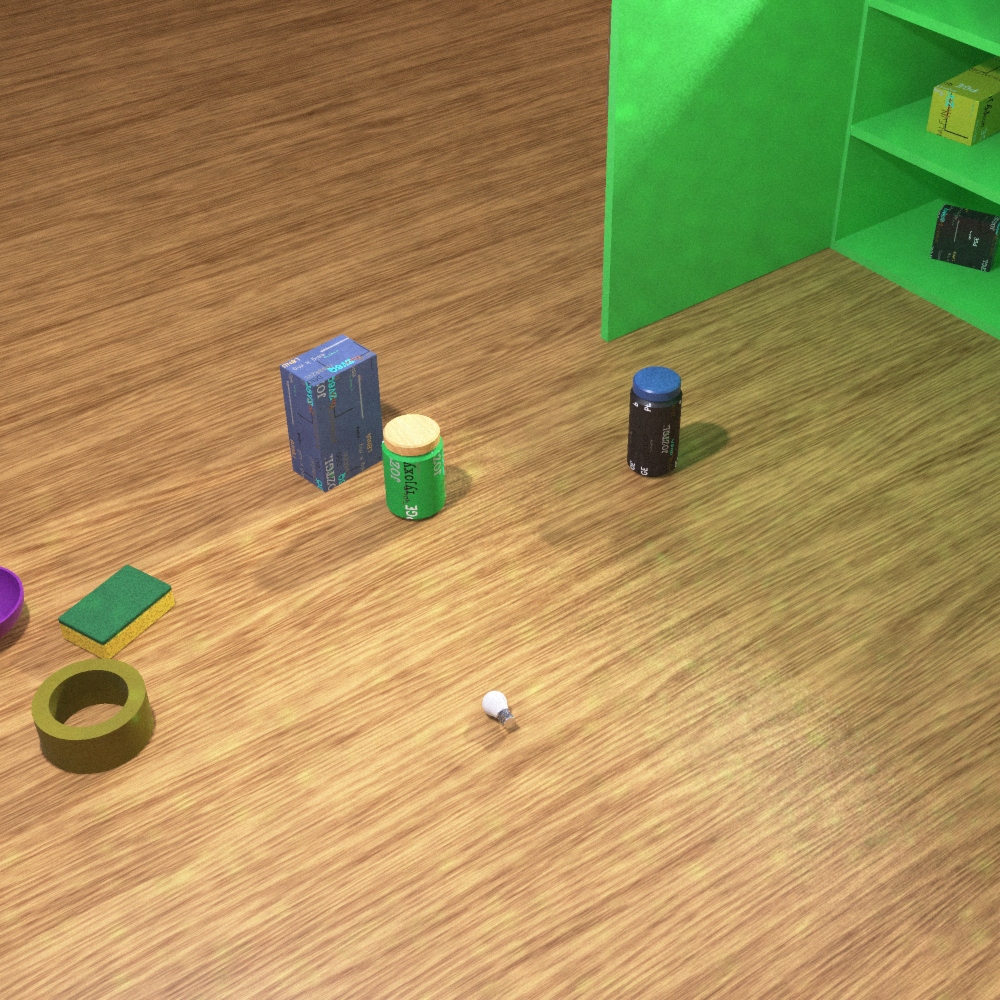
range to the bulb at pixel 498,708 ... 144 centimeters
est. distance the sponge at pixel 116,612 to the box at pixel 333,411 ... 34 centimeters
the spot at pixel 142,714 distance from viewpoint ... 142 centimeters
closer one (the spot at pixel 927,962, the sponge at pixel 116,612) ... the spot at pixel 927,962
the box at pixel 333,411 camera distance ... 169 centimeters
dist the bulb at pixel 498,708 to the jar at pixel 413,466 ... 33 centimeters
distance from camera to the jar at pixel 413,466 ... 165 centimeters
true distance the spot at pixel 20,819 to the spot at pixel 102,727 ... 11 centimeters
